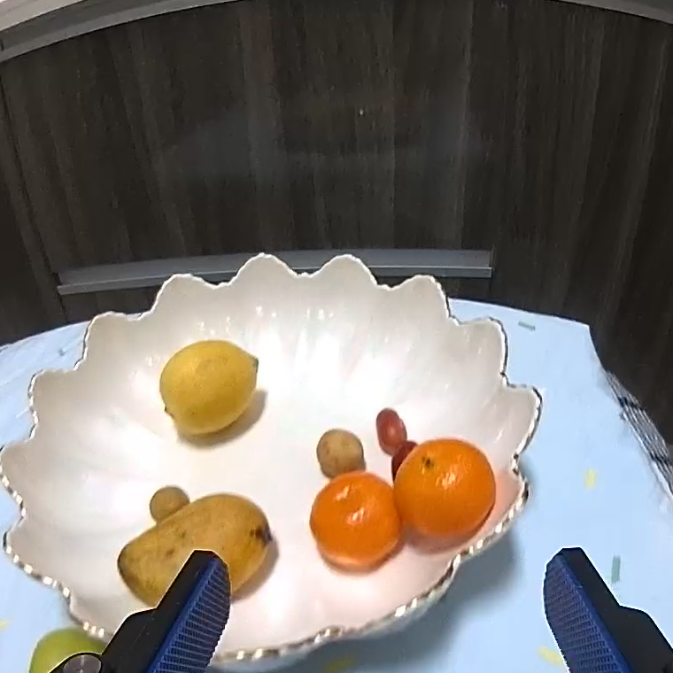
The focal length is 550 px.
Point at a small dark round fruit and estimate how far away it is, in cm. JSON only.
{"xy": [390, 427], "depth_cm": 31.7}
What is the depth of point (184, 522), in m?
0.240
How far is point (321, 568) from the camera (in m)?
0.264
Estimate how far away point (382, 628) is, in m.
0.181
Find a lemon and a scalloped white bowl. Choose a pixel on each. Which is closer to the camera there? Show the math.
Lemon: pixel (208, 379), depth ≈ 30.1 cm
Scalloped white bowl: pixel (341, 343), depth ≈ 36.5 cm
Compare the depths: 30.1 < 36.5
Closer: lemon
